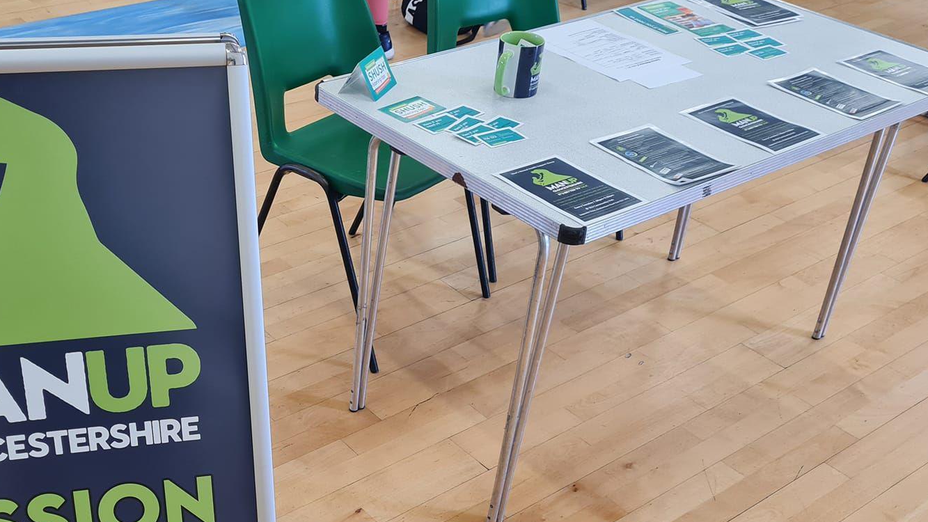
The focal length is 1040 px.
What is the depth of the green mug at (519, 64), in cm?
227.7
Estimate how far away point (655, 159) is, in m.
2.084
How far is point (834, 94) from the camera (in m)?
2.361
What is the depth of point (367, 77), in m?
2.236
